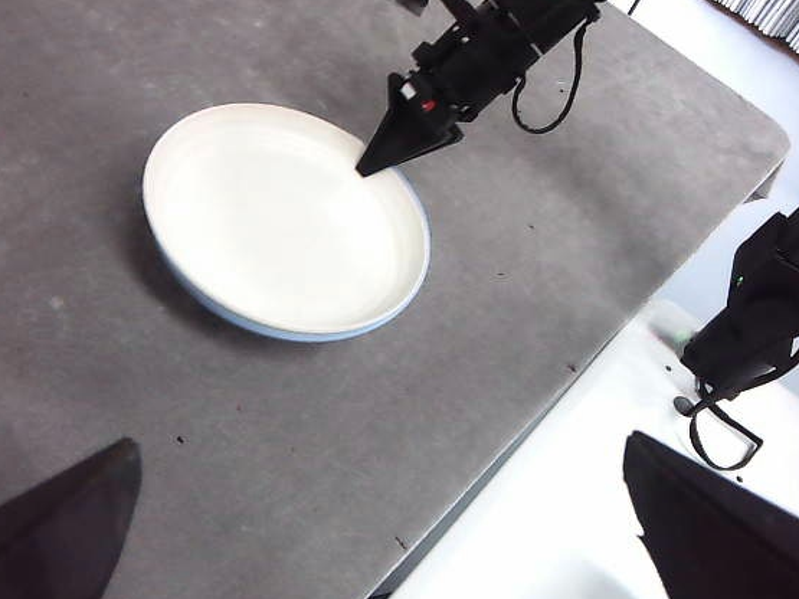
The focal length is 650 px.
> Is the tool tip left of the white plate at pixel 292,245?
no
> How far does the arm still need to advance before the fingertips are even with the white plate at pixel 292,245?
In the gripper's forward direction, the gap from the tips to the white plate at pixel 292,245 measures 15.3 inches.
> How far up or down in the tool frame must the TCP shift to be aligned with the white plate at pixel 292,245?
The up/down move of the end effector in its own frame that lines it up with the white plate at pixel 292,245 is 2.8 inches down.
